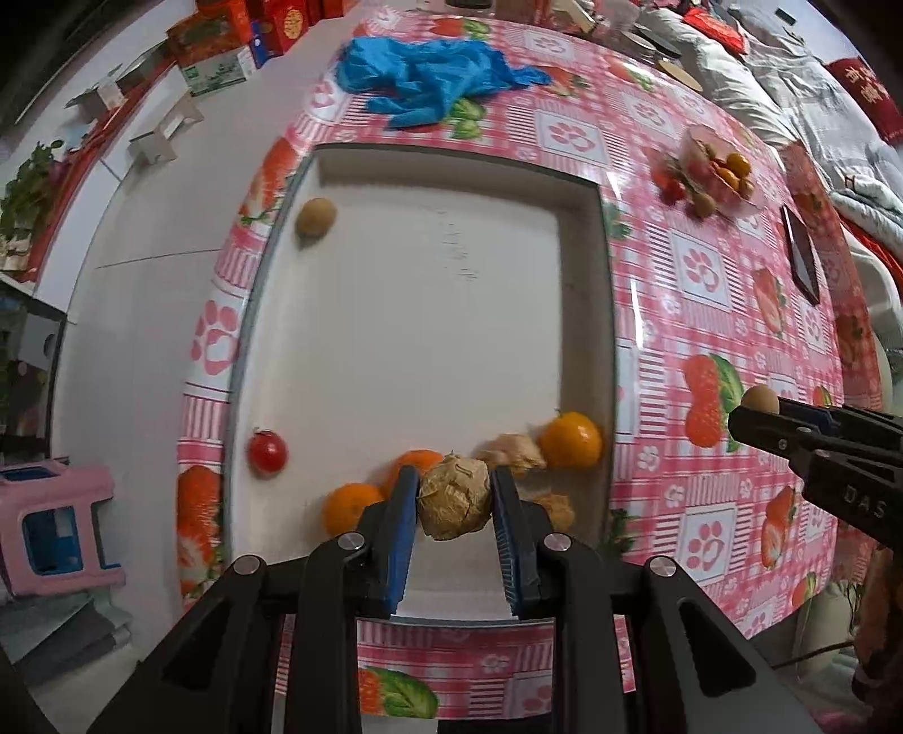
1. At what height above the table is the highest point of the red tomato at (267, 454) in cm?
Roughly 2.1cm.
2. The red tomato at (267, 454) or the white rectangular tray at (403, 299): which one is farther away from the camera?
The white rectangular tray.
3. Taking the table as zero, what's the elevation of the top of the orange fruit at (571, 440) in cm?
Roughly 3.1cm.
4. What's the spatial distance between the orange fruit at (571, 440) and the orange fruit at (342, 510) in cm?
Roughly 12.6cm.
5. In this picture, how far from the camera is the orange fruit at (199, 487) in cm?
Roughly 16.2cm.
